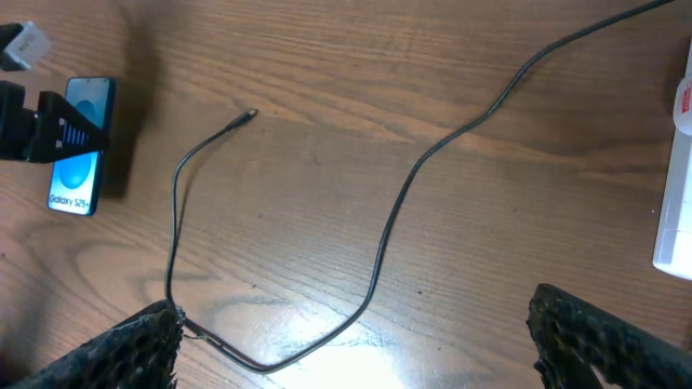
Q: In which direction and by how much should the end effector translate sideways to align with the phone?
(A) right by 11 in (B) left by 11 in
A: (B) left by 11 in
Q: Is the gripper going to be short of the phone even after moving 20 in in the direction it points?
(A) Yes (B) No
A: (B) No
